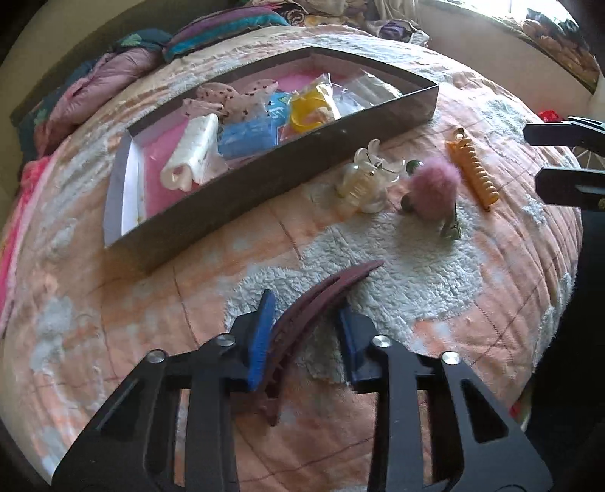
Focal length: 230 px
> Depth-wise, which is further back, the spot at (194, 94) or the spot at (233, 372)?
spot at (194, 94)
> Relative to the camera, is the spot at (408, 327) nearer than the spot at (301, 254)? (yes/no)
Yes.
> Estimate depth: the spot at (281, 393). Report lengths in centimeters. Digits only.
9.6
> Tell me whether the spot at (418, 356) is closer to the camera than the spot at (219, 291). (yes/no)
Yes.
